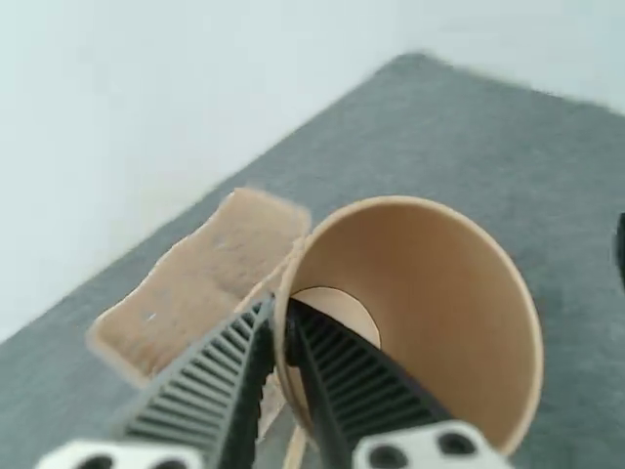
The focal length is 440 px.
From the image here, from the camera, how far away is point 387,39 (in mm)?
713

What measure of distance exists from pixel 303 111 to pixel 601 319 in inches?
17.74

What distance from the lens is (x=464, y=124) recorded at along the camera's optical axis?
0.596 metres

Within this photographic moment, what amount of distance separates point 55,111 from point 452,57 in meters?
0.575

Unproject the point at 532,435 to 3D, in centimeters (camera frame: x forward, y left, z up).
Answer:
(33.7, -16.9, -15.2)

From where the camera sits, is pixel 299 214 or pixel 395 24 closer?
pixel 299 214

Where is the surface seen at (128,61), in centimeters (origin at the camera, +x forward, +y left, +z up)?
(43.2, 17.8, 17.0)

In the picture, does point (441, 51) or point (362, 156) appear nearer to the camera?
point (362, 156)

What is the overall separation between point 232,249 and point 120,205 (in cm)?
22.4

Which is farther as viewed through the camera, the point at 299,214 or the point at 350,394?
the point at 299,214

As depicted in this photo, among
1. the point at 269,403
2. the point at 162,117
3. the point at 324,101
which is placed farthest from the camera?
the point at 324,101

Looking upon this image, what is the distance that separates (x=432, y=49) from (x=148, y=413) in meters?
0.757

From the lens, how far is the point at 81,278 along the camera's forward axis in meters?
0.504

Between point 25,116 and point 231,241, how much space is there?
0.225 metres

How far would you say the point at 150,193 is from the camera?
0.522 metres

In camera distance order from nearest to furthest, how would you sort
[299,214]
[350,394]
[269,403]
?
[350,394], [299,214], [269,403]

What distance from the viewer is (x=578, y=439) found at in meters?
0.330

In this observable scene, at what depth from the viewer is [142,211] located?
524 millimetres

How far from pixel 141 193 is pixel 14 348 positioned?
8.15 inches

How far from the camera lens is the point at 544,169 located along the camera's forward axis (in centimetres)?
52.0

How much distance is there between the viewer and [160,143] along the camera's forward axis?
501 mm

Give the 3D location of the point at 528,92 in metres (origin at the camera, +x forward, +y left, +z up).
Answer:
(0.624, -0.307, 0.201)

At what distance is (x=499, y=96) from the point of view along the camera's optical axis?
62.8 cm
